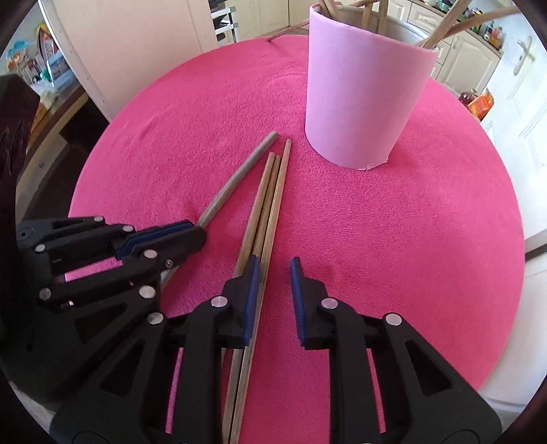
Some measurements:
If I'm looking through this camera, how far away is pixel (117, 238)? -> approximately 10.8 cm
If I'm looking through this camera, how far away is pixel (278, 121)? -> approximately 17.7 cm
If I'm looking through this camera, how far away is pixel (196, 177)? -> approximately 15.9 cm
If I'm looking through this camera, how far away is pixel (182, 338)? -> approximately 6.3 cm
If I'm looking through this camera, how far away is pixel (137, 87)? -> approximately 29.4 cm
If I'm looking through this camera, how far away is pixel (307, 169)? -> approximately 15.6 cm
